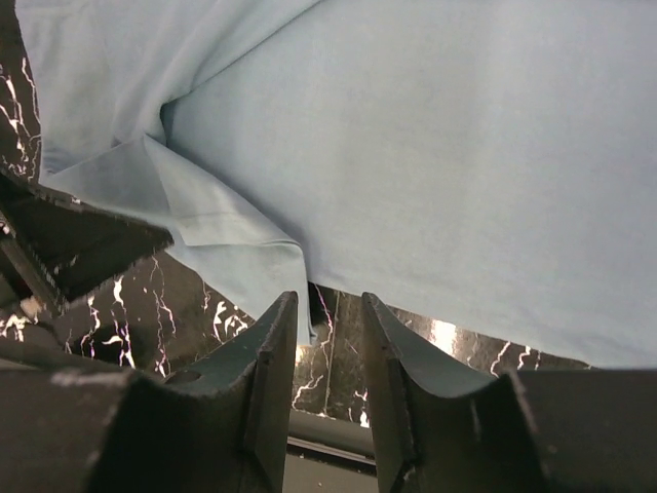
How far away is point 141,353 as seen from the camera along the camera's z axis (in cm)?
37.7

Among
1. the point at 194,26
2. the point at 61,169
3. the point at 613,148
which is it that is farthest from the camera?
the point at 61,169

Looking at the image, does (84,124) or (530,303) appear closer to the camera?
(530,303)

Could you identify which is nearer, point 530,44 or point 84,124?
point 530,44

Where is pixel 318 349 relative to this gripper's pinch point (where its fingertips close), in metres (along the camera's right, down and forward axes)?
(-0.010, 0.061, 0.179)

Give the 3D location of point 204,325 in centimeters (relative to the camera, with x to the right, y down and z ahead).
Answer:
(-11.2, 6.5, 35.2)

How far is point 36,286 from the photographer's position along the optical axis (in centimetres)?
21.2

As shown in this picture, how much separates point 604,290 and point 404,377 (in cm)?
25.2

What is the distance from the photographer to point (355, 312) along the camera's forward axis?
0.314m

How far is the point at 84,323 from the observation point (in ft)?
1.275

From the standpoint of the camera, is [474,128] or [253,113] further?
[253,113]

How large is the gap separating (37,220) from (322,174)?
180 mm

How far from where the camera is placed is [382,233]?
29.6 centimetres

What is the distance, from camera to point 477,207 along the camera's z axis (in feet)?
0.907

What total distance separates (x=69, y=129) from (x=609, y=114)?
0.420m

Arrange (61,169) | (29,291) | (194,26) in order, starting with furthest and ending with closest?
(61,169) > (194,26) > (29,291)

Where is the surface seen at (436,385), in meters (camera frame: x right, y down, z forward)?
(0.018, 0.023, 0.069)

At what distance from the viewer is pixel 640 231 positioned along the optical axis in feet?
0.831

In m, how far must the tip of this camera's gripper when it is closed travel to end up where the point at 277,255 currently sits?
0.161

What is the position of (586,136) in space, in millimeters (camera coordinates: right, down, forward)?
(161, -73, 253)

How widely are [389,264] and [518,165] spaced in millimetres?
110

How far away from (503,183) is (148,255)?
0.797 ft

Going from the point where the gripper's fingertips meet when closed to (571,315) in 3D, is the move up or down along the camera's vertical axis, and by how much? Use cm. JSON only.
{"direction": "down", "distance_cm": 2.5}

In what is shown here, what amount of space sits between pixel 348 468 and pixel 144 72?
37.0 centimetres

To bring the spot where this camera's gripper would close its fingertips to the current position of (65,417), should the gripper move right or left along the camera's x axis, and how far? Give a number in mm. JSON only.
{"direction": "left", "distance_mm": 20}

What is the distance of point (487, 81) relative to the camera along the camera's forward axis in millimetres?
262

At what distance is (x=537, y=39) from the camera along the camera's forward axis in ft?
0.821
